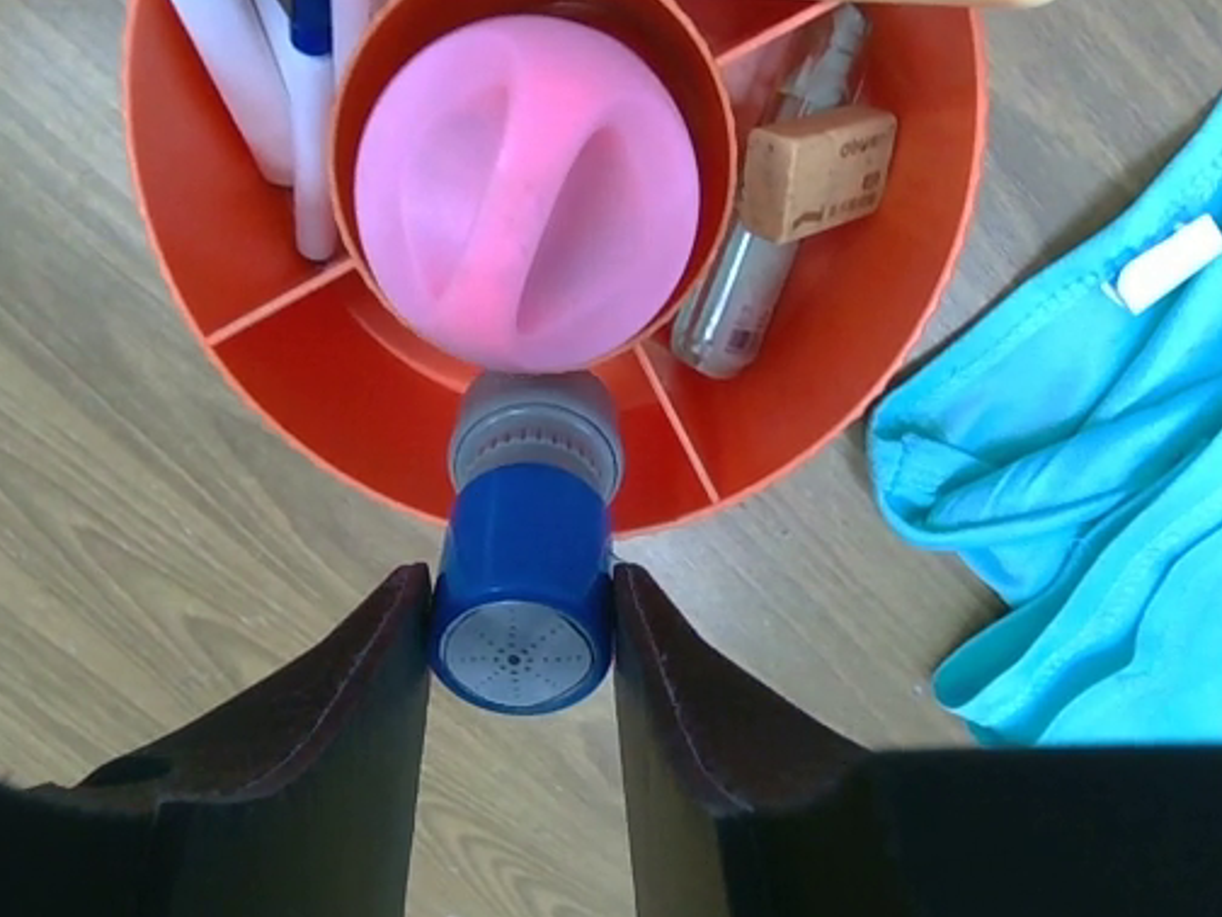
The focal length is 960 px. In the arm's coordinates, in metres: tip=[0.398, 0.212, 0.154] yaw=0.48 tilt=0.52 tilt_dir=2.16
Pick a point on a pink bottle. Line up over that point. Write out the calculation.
Pink bottle: pixel (529, 163)
Where the gripper would land: (520, 584)
Gap right in the picture: about 0.006 m
Gap up in the picture: about 0.065 m
Picture right, in the arm's axes = (cos(yaw), sin(yaw)) = (cos(0.48), sin(0.48)) = (0.887, 0.462)
Picture up, in the arm's axes = (-sin(yaw), cos(yaw)) = (-0.462, 0.887)
Move = gap right * picture right + gap up * picture up = 0.006 * (0.887, 0.462) + 0.065 * (-0.462, 0.887) = (-0.025, 0.060) m
Target = tip + move = (0.398, 0.212) + (-0.025, 0.060) = (0.373, 0.272) m
Length of the move = sqrt((-0.025)^2 + 0.060^2) = 0.065 m
Lined up to begin with (within 0.02 m)? 0.065 >= 0.02, so no
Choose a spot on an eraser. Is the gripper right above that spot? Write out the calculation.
Eraser: pixel (813, 173)
Where the gripper would land: (520, 584)
Gap right in the picture: about 0.054 m
Gap up in the picture: about 0.058 m
Picture right, in the arm's axes = (cos(yaw), sin(yaw)) = (cos(0.48), sin(0.48)) = (0.887, 0.462)
Picture up, in the arm's axes = (-sin(yaw), cos(yaw)) = (-0.462, 0.887)
Move = gap right * picture right + gap up * picture up = 0.054 * (0.887, 0.462) + 0.058 * (-0.462, 0.887) = (0.021, 0.076) m
Target = tip + move = (0.398, 0.212) + (0.021, 0.076) = (0.419, 0.288) m
Length of the move = sqrt(0.021^2 + 0.076^2) = 0.079 m
Lined up (within 0.02 m)? 0.079 >= 0.02, so no
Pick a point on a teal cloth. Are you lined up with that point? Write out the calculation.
Teal cloth: pixel (1121, 464)
Where the gripper would land: (520, 584)
Gap right in the picture: about 0.154 m
Gap up in the picture: about -0.023 m, ignoring height (the point only appears above the landing spot because of the viewpoint)
Picture right, in the arm's axes = (cos(yaw), sin(yaw)) = (cos(0.48), sin(0.48)) = (0.887, 0.462)
Picture up, in the arm's axes = (-sin(yaw), cos(yaw)) = (-0.462, 0.887)
Move = gap right * picture right + gap up * picture up = 0.154 * (0.887, 0.462) + (-0.023) * (-0.462, 0.887) = (0.147, 0.051) m
Target = tip + move = (0.398, 0.212) + (0.147, 0.051) = (0.545, 0.263) m
Length of the move = sqrt(0.147^2 + 0.051^2) = 0.156 m
Lined up (within 0.02 m)? 0.156 >= 0.02, so no
